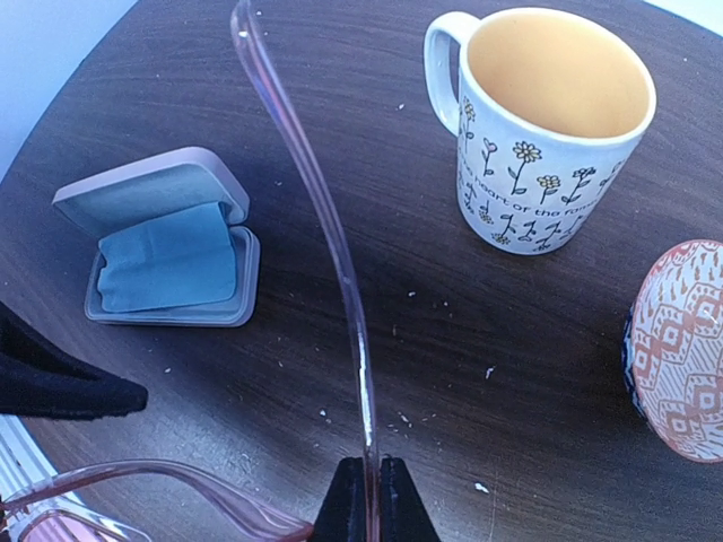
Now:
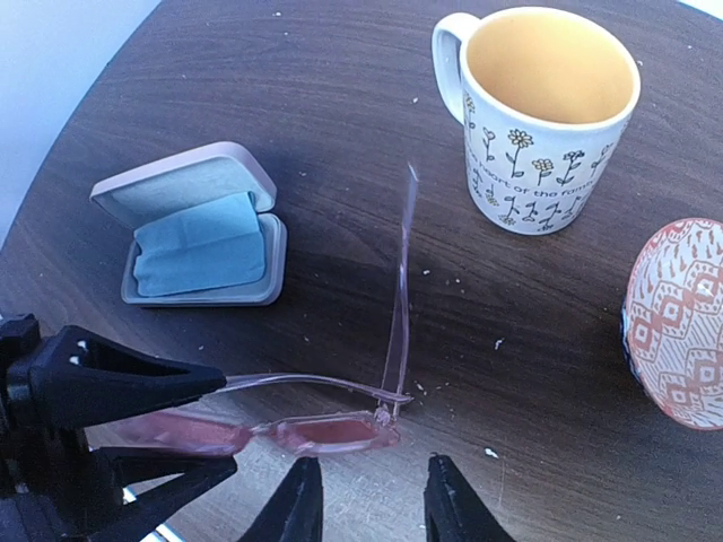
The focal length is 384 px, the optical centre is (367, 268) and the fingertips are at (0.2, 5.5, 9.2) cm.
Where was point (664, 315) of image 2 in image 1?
[664, 340]
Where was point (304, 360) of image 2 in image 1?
[278, 388]
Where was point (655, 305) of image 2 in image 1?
[655, 329]
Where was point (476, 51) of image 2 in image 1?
[477, 53]
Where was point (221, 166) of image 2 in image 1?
[190, 174]
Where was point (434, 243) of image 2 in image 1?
[420, 262]
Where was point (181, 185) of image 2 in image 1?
[147, 193]
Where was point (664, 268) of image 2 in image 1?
[665, 291]
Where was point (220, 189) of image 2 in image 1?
[189, 198]
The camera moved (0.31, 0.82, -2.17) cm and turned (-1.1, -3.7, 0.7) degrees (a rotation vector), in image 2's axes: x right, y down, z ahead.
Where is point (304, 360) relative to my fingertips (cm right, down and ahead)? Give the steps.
Match in image 1: (278, 388)
Lens distortion: too large to triangulate
Depth by eye ≈ 25.5 cm
Right of the camera ≈ -4.3 cm
Down from the camera ≈ 6.3 cm
From the fingertips = (right, down, depth) - fingertips = (-4.3, 6.3, 25.5) - (0.2, 5.5, 9.2) = (-4.5, 0.8, 16.3) cm
Would closing now pinch that exact spot? no
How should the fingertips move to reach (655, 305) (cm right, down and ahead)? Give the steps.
Match in image 1: (655, 329)
Lens distortion: noticeable, but triangulation still works here
Without the rotation = (655, 329) rotated by (1.1, 3.7, -0.7) degrees = (696, 321)
Parallax in x = 696 - 655 = 41 px
Pixels from centre = 696 - 367 = 329 px
Depth = (focal length · move right - pixels from centre · move ahead) / parallax = (384 · 0.31 - 329 · (-2.17)) / 41 = (119.04 - (-713.93)) / 41 = 832.97 / 41 = 20.3 cm
Right of the camera ≈ 19.1 cm
Down from the camera ≈ 2.4 cm
From the fingertips = (right, down, depth) - fingertips = (19.1, 2.4, 20.3) - (0.2, 5.5, 9.2) = (18.9, -3.1, 11.1) cm
Would closing now pinch that exact spot? no
